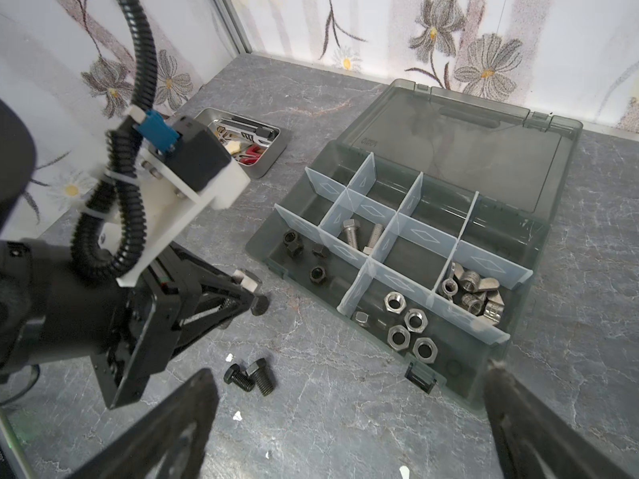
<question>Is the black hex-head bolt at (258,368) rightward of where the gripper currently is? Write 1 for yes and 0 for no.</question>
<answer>0</answer>
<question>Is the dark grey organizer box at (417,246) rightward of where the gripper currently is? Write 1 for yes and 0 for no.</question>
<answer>1</answer>
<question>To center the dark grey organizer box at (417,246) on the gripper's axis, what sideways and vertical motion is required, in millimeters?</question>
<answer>91 mm right; 83 mm down</answer>
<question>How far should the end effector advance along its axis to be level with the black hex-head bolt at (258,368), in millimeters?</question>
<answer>approx. 140 mm</answer>
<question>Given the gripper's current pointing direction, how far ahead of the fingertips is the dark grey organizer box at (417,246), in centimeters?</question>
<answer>approx. 24.3 cm</answer>
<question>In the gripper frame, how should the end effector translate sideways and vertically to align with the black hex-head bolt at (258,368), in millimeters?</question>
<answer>97 mm left; 168 mm down</answer>
